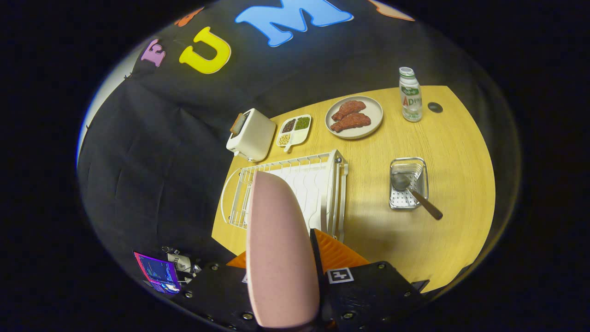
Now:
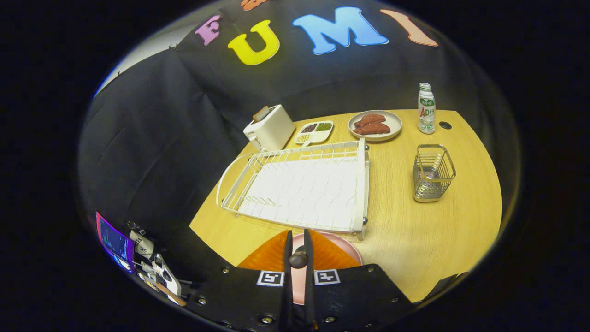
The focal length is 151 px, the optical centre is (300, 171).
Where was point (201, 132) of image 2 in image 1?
[191, 145]
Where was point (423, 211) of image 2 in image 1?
[399, 220]
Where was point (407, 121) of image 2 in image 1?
[390, 104]
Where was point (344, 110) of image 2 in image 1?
[322, 97]
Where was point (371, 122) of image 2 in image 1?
[349, 112]
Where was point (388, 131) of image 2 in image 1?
[368, 123]
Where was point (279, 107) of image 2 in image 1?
[253, 111]
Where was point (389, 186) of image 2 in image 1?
[367, 194]
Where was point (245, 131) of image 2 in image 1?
[228, 146]
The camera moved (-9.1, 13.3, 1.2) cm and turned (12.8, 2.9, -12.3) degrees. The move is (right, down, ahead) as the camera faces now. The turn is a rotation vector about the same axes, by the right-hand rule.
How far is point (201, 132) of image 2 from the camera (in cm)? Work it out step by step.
Same point in image 1: (191, 145)
Lens distortion: too large to triangulate
Depth ≈ 90.6 cm
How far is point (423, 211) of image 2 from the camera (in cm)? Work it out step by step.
Same point in image 1: (399, 220)
Lens distortion: too large to triangulate
Depth ≈ 23.2 cm
